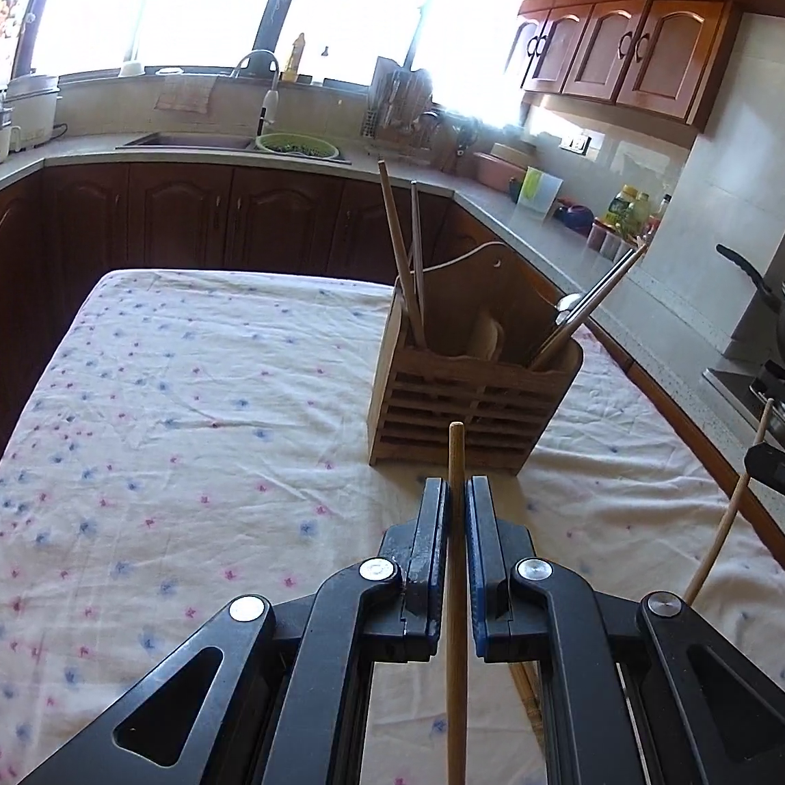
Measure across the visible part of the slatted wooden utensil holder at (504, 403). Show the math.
Physical span ≈ 18.7 cm
Edge pixels: (470, 467), (484, 245)
Span in pixels = √((484 - 470)² + (467 - 245)²) = 222 px
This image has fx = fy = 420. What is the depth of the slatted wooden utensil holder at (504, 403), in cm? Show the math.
Depth = focal length × physical span / span in pixels = 420 × 18.7 / 222 = 35.4 cm
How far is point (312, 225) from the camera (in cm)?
122.1
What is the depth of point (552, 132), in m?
1.69
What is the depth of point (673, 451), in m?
0.50
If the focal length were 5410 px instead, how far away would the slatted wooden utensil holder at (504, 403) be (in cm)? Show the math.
Depth = focal length × physical span / span in pixels = 5410 × 18.7 / 222 = 455.7 cm
